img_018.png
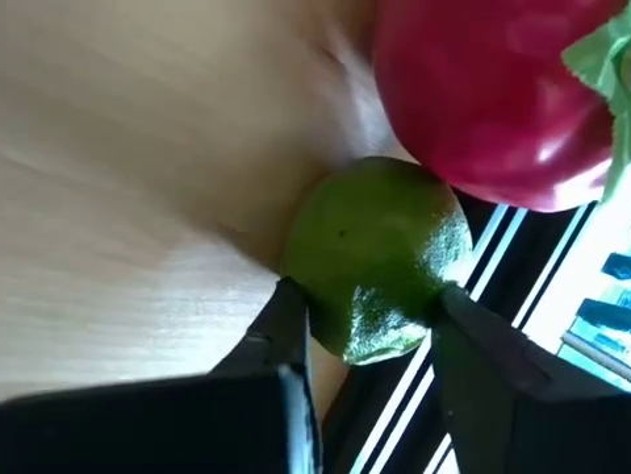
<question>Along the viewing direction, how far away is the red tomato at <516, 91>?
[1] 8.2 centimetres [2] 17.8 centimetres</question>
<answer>1</answer>
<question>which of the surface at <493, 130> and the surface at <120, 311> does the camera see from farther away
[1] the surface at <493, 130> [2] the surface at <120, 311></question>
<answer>2</answer>
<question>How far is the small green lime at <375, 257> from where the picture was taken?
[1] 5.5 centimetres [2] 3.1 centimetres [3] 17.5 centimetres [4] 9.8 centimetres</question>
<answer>4</answer>
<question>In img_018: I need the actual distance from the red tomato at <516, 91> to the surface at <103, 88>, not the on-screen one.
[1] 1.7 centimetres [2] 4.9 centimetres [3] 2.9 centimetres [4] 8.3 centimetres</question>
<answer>4</answer>
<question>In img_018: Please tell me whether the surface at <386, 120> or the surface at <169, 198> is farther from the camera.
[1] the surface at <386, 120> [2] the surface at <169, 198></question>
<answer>1</answer>
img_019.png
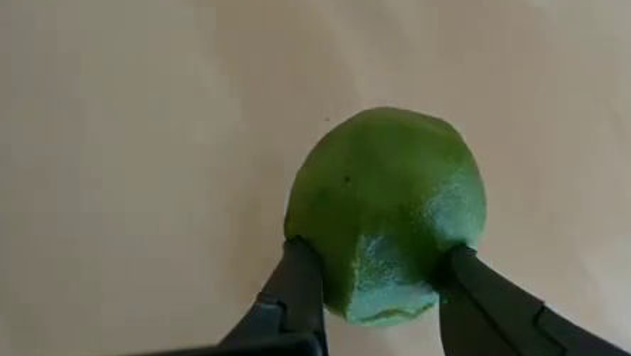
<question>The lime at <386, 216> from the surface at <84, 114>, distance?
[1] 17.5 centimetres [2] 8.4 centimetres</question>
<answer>1</answer>
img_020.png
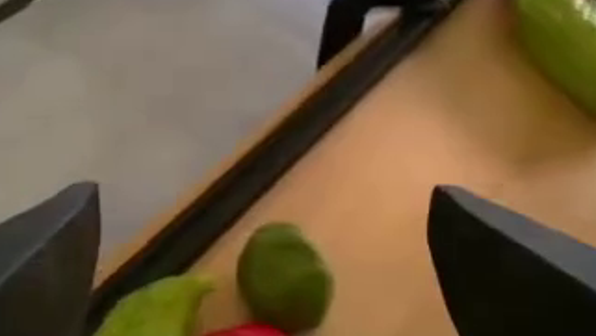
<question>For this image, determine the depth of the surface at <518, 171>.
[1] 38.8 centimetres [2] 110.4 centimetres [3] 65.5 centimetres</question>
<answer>1</answer>
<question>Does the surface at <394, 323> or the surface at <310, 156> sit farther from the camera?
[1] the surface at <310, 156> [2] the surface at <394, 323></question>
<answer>1</answer>
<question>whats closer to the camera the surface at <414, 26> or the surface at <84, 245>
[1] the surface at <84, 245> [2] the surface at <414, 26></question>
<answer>1</answer>
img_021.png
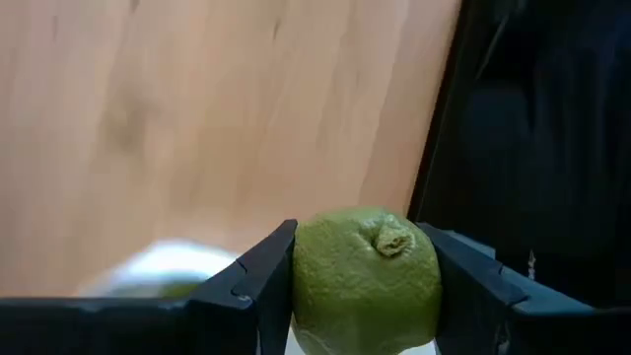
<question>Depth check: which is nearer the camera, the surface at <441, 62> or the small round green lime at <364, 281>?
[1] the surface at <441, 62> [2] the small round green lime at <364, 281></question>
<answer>2</answer>
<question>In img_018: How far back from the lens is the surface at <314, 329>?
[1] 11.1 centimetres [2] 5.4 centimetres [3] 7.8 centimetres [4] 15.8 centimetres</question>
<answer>3</answer>
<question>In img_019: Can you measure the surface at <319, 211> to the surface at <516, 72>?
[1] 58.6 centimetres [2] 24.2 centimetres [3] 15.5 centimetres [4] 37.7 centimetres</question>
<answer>3</answer>
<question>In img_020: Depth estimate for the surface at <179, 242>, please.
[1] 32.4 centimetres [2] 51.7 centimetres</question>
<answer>1</answer>
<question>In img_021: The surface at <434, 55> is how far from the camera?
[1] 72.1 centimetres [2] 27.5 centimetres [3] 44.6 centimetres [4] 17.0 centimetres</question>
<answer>2</answer>
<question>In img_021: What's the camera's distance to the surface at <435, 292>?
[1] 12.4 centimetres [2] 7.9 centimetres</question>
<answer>2</answer>
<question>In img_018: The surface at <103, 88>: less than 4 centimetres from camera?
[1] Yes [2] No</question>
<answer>2</answer>
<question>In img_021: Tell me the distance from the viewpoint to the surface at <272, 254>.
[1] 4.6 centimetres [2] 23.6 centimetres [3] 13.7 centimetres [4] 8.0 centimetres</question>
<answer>4</answer>
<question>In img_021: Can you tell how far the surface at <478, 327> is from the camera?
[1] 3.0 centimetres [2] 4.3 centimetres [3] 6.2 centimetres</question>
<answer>3</answer>
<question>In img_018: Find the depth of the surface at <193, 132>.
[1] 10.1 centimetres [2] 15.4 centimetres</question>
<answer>1</answer>
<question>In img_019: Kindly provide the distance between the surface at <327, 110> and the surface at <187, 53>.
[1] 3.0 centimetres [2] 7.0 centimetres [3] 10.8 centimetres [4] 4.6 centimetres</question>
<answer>2</answer>
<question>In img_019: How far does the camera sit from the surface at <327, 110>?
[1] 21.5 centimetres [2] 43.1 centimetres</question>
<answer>1</answer>
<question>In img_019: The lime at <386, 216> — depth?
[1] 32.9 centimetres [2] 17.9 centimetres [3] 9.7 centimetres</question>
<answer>3</answer>
